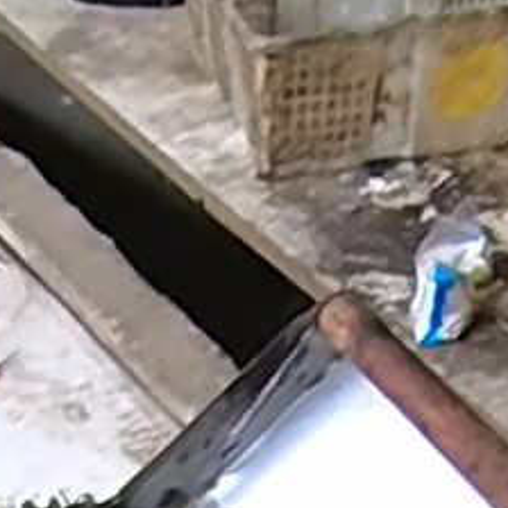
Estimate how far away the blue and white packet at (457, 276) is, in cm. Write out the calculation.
Opposite edges: (463, 204), (450, 343)
Actual span ≈ 11.8 cm
Span in the image = √((463 − 450)² + (343 − 204)²) = 140 px
Focal length ≈ 1260 px
Distance = focal length × actual span ÷ span in the image = 1260 × 11.8 ÷ 140 = 106.2 cm
